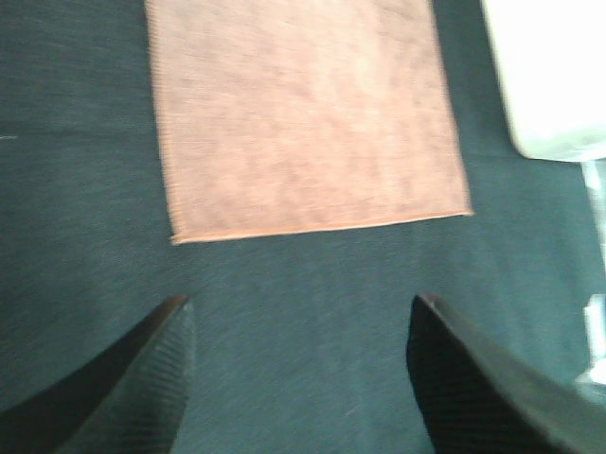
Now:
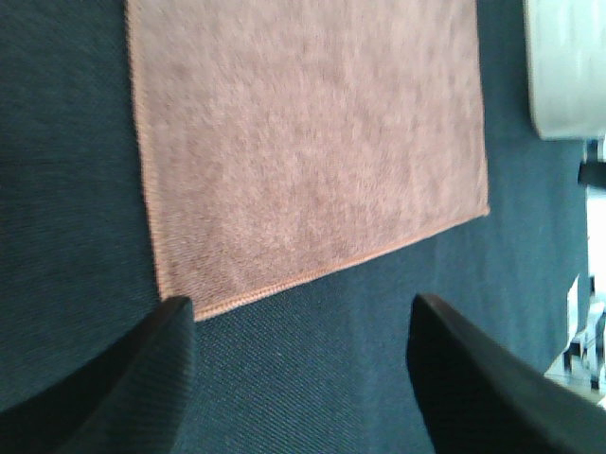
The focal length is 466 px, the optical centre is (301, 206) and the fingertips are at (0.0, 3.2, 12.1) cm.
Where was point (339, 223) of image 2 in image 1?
[313, 197]
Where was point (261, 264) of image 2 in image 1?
[248, 213]
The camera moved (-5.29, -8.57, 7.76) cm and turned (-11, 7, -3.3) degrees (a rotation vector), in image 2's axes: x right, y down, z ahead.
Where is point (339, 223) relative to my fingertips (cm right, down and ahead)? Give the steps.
Match in image 1: (313, 197)
Lens distortion: small
Corrected for the turn = (313, 197) rotated by (11, -7, 3.3) degrees = (259, 105)
Disparity in y = 105 - 223 = -118 px
Pixels from centre = 105 - 206 = -101 px
Depth = (focal length * move down - pixels from centre * move ahead) / disparity = (466 * (-8.57) - (-101) * 7.76) / (-118) = (-3993.62 - (-783.76)) / (-118) = -3209.86 / (-118) = 27.2 cm
Right of the camera = (x - centre x) * depth / focal length = (339 - 301) * 27.2 / 466 = 2.2 cm
Down from the camera = (y - centre y) * depth / focal length = (223 - 206) * 27.2 / 466 = 1.0 cm
Offset = (right, down, depth) - fingertips = (2.2, 1.0, 27.2) - (0.0, 3.2, 12.1) = (2.2, -2.2, 15.1) cm
Would the fingertips close on that exact spot? no
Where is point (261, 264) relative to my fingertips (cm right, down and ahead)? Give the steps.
Match in image 1: (248, 213)
Lens distortion: small
Corrected for the turn = (248, 213) rotated by (11, -7, 3.3) degrees = (190, 117)
Disparity in y = 117 - 264 = -147 px
Pixels from centre = 117 - 206 = -89 px
Depth = (focal length * move down - pixels from centre * move ahead) / disparity = (466 * (-8.57) - (-89) * 7.76) / (-147) = (-3993.62 - (-690.64)) / (-147) = -3302.98 / (-147) = 22.5 cm
Right of the camera = (x - centre x) * depth / focal length = (261 - 301) * 22.5 / 466 = -1.9 cm
Down from the camera = (y - centre y) * depth / focal length = (264 - 206) * 22.5 / 466 = 2.8 cm
Offset = (right, down, depth) - fingertips = (-1.9, 2.8, 22.5) - (0.0, 3.2, 12.1) = (-1.9, -0.4, 10.4) cm
Would the fingertips close on that exact spot? no
